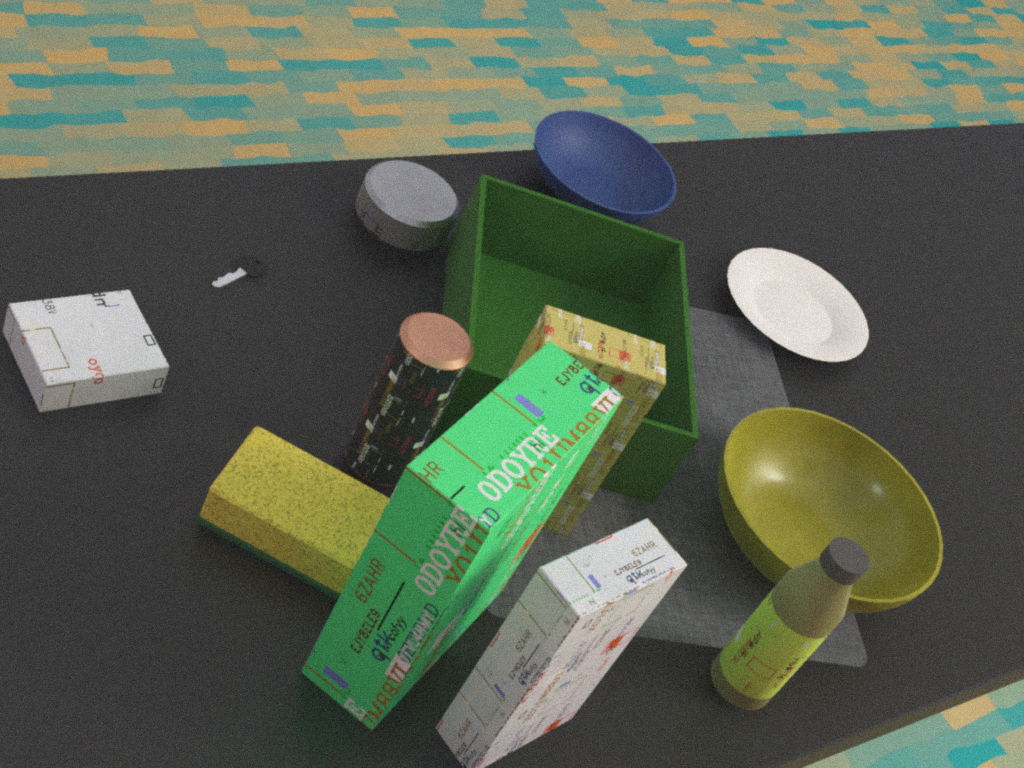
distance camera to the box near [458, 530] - 84.7 centimetres
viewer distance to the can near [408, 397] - 105.0 centimetres
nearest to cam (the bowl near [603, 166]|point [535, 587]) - point [535, 587]
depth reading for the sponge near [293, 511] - 102.0 centimetres
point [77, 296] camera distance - 109.0 centimetres
